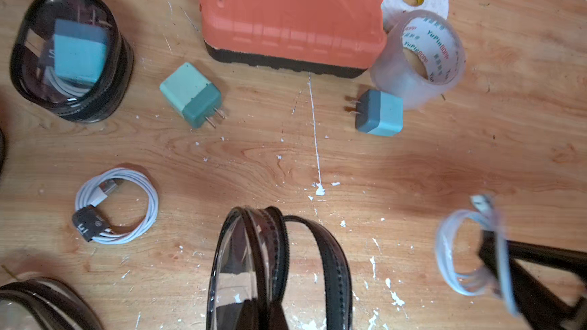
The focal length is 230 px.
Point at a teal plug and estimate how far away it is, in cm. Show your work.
Location: (190, 91)
Opposite edges: (179, 113), (211, 83)
Apparent size = √((211 − 179)² + (113 − 83)²) = 44 px
Physical size ≈ 4.2 cm
Distance = focal length × physical size / apparent size = 230 × 4.2 / 44 = 22.0 cm
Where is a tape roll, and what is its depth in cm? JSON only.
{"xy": [428, 3], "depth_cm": 31.4}
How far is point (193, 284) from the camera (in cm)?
21.9
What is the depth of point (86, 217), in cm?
19.6
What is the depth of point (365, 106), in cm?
26.1
